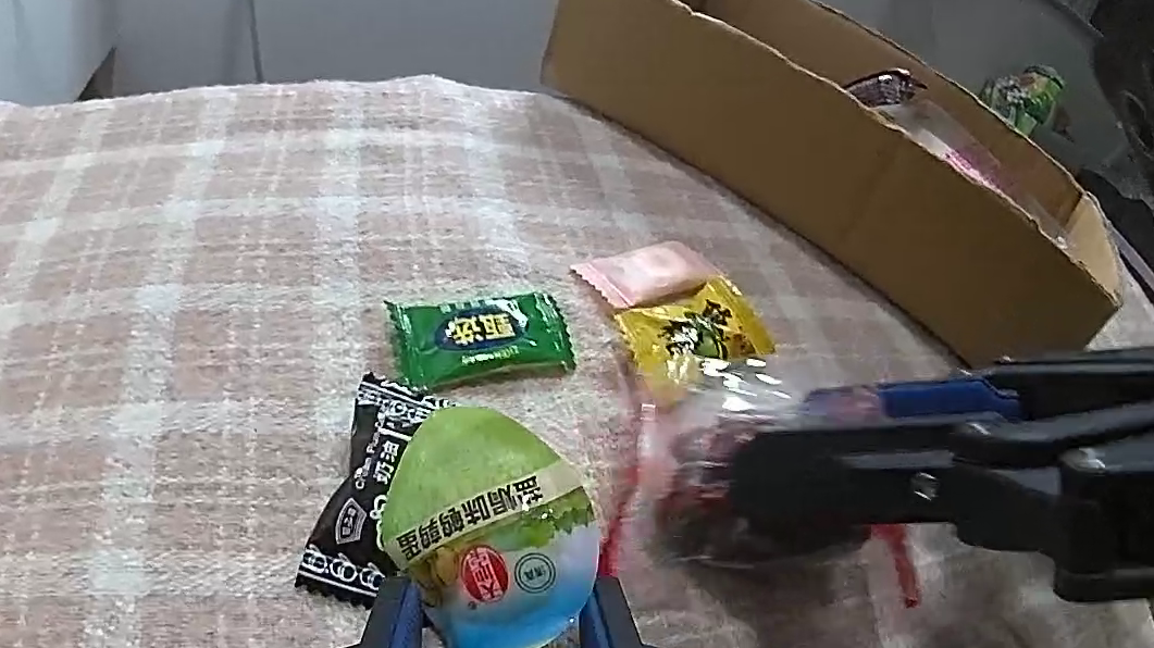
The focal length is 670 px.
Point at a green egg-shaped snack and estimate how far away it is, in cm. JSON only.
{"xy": [492, 524], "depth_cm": 11.7}
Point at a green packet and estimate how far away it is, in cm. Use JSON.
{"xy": [480, 337], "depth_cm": 16.3}
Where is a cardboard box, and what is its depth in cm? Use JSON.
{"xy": [685, 48], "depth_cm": 21.2}
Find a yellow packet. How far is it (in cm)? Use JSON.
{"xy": [709, 323], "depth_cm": 17.7}
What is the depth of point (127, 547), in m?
0.12
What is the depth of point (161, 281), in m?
0.16
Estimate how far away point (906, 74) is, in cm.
24.9
